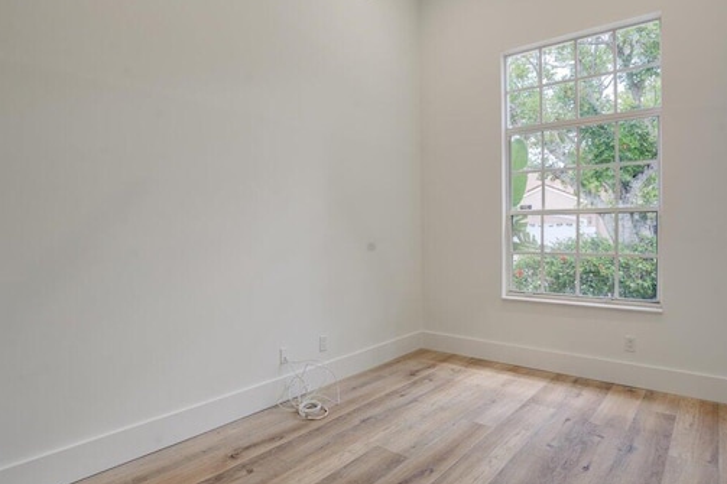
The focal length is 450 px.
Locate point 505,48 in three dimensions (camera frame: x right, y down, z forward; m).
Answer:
(1.25, -1.70, 3.80)

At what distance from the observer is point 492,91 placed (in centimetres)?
390

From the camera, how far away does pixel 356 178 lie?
374cm

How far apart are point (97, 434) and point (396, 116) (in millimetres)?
3223

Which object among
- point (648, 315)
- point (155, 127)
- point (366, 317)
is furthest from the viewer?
point (366, 317)

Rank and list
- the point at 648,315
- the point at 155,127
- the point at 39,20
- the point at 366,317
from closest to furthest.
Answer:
the point at 39,20 < the point at 155,127 < the point at 648,315 < the point at 366,317

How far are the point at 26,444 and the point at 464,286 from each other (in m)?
3.23

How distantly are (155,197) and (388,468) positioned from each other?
1.89 metres

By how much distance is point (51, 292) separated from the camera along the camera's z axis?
7.22 ft

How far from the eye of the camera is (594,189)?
346 cm

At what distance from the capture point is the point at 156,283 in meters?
2.56

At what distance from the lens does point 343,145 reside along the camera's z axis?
11.9ft

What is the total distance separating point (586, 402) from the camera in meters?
3.00

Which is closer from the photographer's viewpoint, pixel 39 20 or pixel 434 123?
pixel 39 20

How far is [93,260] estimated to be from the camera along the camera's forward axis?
2.32m

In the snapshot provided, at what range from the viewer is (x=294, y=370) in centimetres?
326

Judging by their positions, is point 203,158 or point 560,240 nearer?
point 203,158

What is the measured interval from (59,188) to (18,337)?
692mm

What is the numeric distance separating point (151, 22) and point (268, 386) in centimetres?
232

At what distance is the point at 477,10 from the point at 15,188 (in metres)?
3.71

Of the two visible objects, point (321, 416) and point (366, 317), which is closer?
point (321, 416)

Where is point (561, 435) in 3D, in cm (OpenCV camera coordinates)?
(114, 110, 256)

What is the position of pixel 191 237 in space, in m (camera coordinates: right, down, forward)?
(-1.00, -0.03, 2.70)
